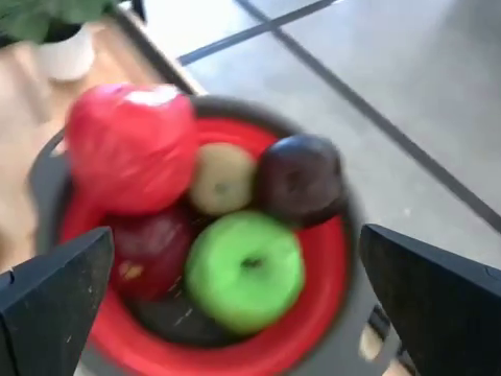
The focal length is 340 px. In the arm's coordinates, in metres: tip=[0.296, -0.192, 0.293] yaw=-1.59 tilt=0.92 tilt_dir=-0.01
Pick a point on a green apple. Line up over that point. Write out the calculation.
Green apple: pixel (244, 264)
Spot straight below the gripper: (231, 313)
Offset right in the image ~ 0.008 m
Offset up in the image ~ 0.027 m
Image right, in the arm's axes = (cos(yaw), sin(yaw)) = (cos(-1.59), sin(-1.59)) = (-0.019, -1.000)
Image up, in the arm's axes = (-sin(yaw), cos(yaw)) = (1.000, -0.019)
Move = offset right * image right + offset up * image up = 0.008 * (-0.019, -1.000) + 0.027 * (1.000, -0.019) = (0.027, -0.009) m
Target = tip + move = (0.296, -0.192) + (0.027, -0.009) = (0.323, -0.201) m
Distance to move = sqrt(0.027**2 + (-0.009)**2) = 0.028 m
Lined up before moving (within 0.02 m)? 0.028 >= 0.02, so no
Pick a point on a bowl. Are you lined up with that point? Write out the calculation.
Bowl: pixel (325, 273)
Spot straight below the gripper: (231, 313)
Offset right in the image ~ 0.062 m
Offset up in the image ~ 0.026 m
Image right, in the arm's axes = (cos(yaw), sin(yaw)) = (cos(-1.59), sin(-1.59)) = (-0.019, -1.000)
Image up, in the arm's axes = (-sin(yaw), cos(yaw)) = (1.000, -0.019)
Move = offset right * image right + offset up * image up = 0.062 * (-0.019, -1.000) + 0.026 * (1.000, -0.019) = (0.025, -0.062) m
Target = tip + move = (0.296, -0.192) + (0.025, -0.062) = (0.321, -0.254) m
Distance to move = sqrt(0.025**2 + (-0.062)**2) = 0.067 m
Lined up (within 0.02 m)? 0.067 >= 0.02, so no
